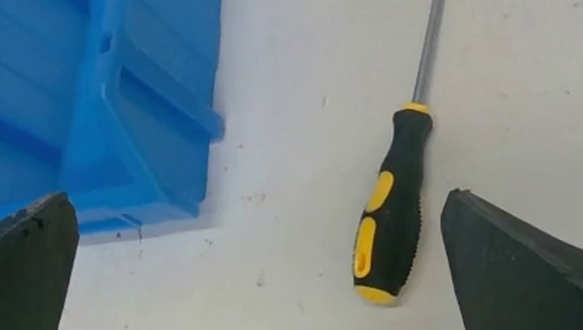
Looking at this photo, is the spot at x=304, y=42 farther from the camera than the bin at x=71, y=39? Not visible? Then just say "None".
nope

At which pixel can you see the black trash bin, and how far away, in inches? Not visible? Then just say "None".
None

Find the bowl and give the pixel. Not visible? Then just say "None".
None

